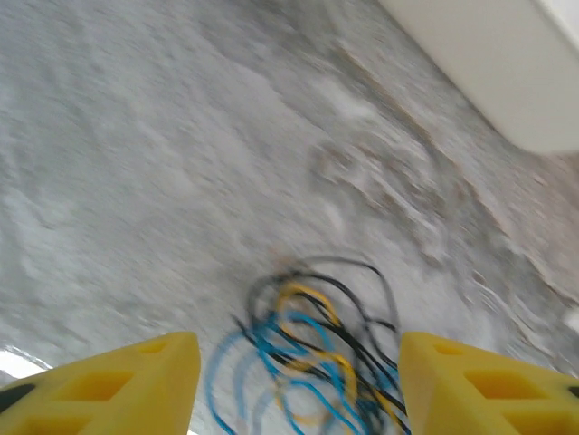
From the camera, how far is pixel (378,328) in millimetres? approximately 199 mm
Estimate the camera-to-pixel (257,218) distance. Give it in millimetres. approximately 180 mm
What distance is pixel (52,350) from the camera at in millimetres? approximately 151 mm
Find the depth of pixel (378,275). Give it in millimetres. approximately 201 mm
